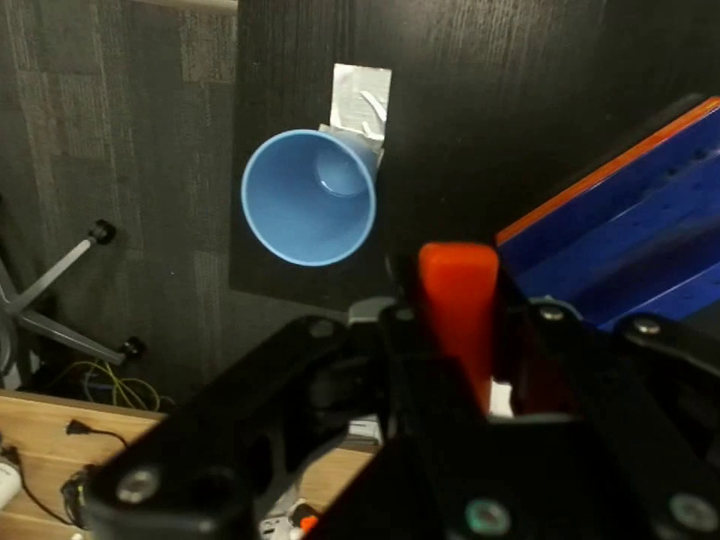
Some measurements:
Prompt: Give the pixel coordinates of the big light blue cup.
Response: (305, 199)

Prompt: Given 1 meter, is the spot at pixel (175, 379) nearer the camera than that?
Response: nope

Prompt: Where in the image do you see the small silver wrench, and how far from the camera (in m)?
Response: not in the image

